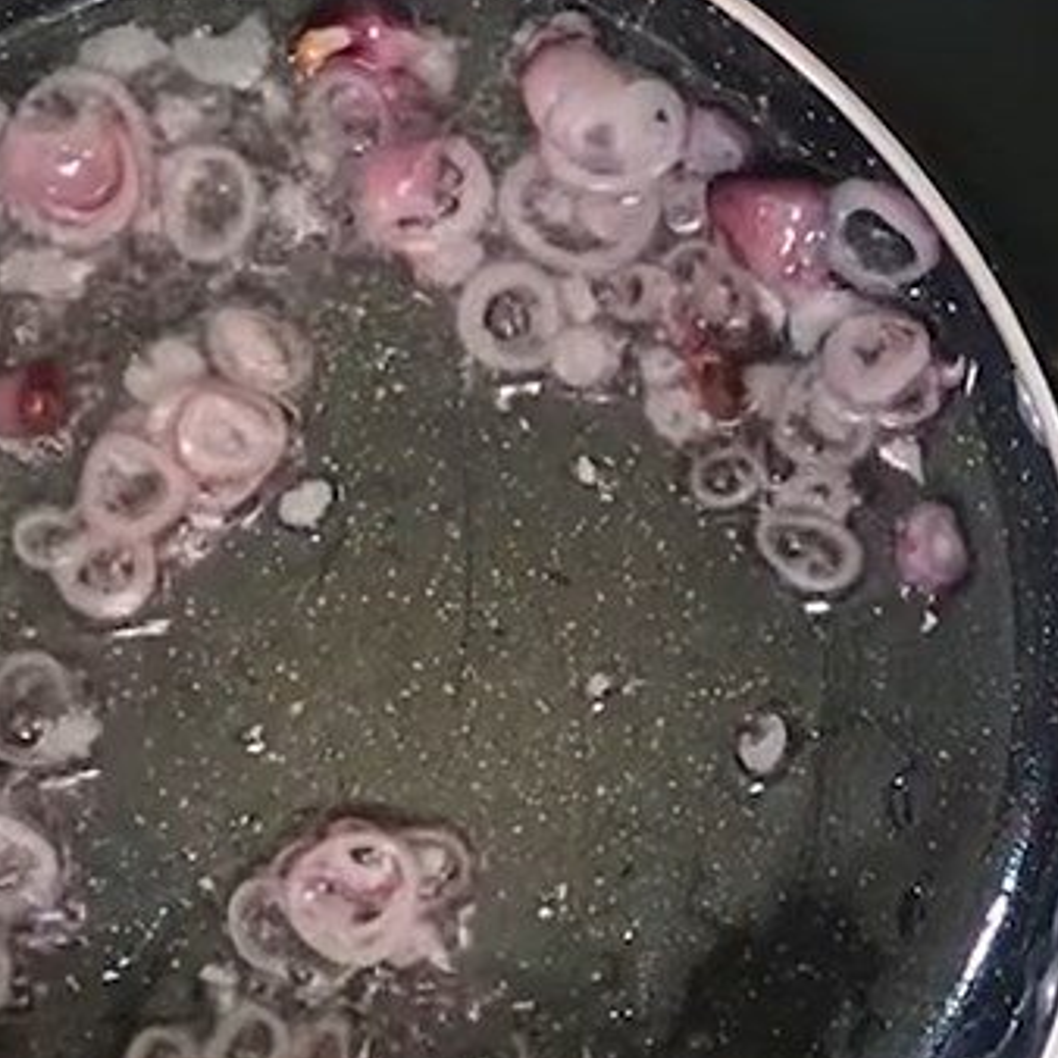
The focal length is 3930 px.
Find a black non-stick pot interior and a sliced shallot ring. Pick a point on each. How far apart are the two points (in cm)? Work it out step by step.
Black non-stick pot interior: at (430, 702), depth ≈ 55.4 cm
Sliced shallot ring: at (54, 173), depth ≈ 55.4 cm
Difference in the image plane ≈ 9.1 cm
Depth difference = 55.4 - 55.4 = 0.0 cm
Total distance = sqrt(difference in the image plane^2 + depth difference^2) = sqrt(9.1^2 + 0.0^2) = 9.1 cm
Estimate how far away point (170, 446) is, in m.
0.554
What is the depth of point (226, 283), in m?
0.555
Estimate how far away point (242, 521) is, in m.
0.554
